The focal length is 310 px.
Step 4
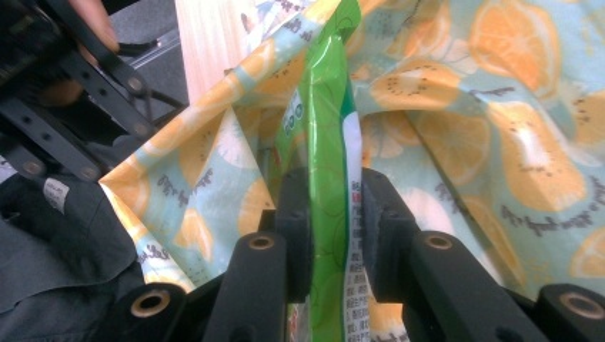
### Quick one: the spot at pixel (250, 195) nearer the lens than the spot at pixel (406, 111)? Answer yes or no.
Yes.

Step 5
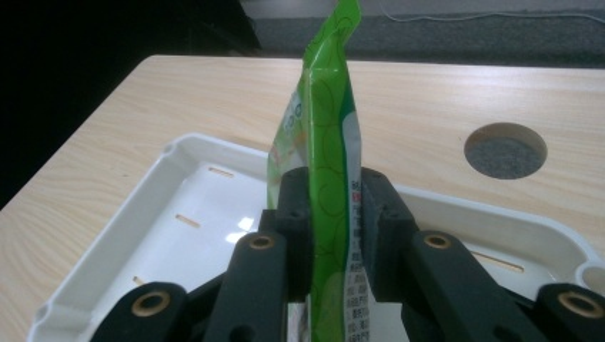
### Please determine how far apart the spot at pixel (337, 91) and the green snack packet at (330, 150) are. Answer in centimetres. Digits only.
1.6

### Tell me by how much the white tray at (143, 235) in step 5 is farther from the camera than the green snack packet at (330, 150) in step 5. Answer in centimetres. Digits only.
20.0

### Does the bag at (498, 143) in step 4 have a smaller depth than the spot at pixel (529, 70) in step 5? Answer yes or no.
Yes.

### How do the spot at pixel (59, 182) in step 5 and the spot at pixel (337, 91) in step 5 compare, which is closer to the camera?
spot at pixel (337, 91) in step 5

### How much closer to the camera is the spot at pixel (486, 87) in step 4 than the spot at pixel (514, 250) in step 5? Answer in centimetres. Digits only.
4.8

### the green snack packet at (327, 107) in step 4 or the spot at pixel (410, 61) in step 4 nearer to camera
green snack packet at (327, 107) in step 4

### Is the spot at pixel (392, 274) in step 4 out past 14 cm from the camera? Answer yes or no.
No.

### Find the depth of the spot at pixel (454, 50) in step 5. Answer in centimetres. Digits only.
106.5

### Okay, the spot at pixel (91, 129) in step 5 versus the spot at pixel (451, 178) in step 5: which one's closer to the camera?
spot at pixel (451, 178) in step 5

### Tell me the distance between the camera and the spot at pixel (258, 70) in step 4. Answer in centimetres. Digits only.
13.2

